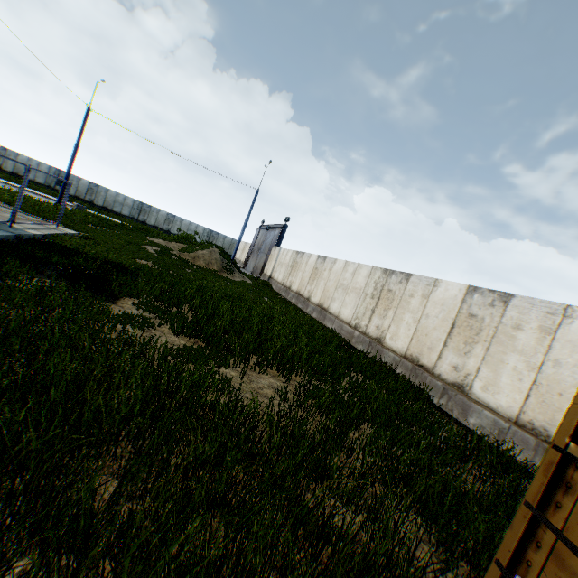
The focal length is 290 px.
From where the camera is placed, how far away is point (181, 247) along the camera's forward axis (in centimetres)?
2084

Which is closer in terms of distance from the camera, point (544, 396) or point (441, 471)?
point (441, 471)

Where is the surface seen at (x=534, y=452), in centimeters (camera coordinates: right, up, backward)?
(519, -347, -612)

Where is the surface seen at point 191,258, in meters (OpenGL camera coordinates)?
(-6.83, 2.11, -20.16)

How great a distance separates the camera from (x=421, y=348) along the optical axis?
375 inches

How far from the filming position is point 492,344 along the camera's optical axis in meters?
7.59

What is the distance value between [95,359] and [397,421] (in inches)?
230

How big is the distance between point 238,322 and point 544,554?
732cm

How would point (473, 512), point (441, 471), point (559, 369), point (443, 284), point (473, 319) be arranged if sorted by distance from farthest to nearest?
point (443, 284) > point (473, 319) > point (559, 369) > point (441, 471) > point (473, 512)

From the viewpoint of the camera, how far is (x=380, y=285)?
487 inches

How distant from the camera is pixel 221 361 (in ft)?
19.6

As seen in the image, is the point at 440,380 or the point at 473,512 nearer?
the point at 473,512

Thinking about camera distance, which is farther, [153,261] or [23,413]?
[153,261]

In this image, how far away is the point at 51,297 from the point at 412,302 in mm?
10268

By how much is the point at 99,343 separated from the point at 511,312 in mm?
9200

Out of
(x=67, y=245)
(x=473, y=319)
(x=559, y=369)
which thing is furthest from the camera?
(x=67, y=245)

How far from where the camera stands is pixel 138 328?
5926 millimetres

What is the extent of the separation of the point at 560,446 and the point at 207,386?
418 centimetres

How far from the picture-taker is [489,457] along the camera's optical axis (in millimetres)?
5805

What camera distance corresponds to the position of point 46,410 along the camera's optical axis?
2.63m

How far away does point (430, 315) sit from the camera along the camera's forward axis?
962 centimetres

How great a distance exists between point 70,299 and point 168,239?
16.1m

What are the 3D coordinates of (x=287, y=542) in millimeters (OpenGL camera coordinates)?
(-11, -2094, -2389)
